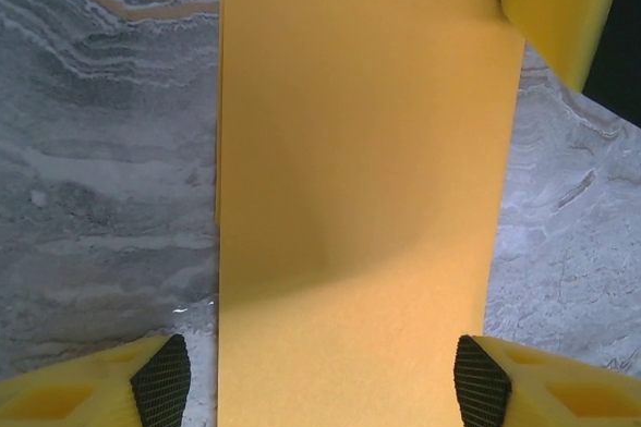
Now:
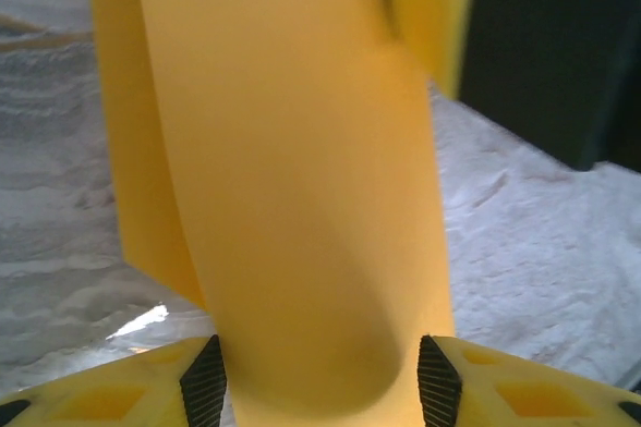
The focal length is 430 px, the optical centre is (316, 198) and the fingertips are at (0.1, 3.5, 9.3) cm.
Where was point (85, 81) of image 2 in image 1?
[204, 53]
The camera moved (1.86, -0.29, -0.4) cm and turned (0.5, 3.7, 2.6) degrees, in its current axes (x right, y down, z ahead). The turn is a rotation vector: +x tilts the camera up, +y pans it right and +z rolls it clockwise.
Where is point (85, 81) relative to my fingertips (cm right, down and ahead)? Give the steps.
In image 1: (204, 53)
Lens distortion: small
Corrected for the turn = (204, 53) rotated by (-0.5, -3.7, -2.6) degrees = (168, 60)
Shift in x = 168 − 85 = 83 px
Pixels from centre = 168 − 316 = -148 px
Depth = (focal length × move right − pixels from centre × move ahead) / shift = (430 × 1.86 − (-148) × (-0.4)) / 83 = (799.8 − 59.2) / 83 = 740.6 / 83 = 8.9 cm
Right of the camera = (x − centre x) × depth / focal length = (85 − 316) × 8.9 / 430 = -4.8 cm
Down from the camera = (y − centre y) × depth / focal length = (81 − 198) × 8.9 / 430 = -2.4 cm
From the fingertips = (right, down, depth) − fingertips = (-4.8, -2.4, 8.9) − (0.1, 3.5, 9.3) = (-4.9, -5.9, -0.4) cm
Between the fingers? no
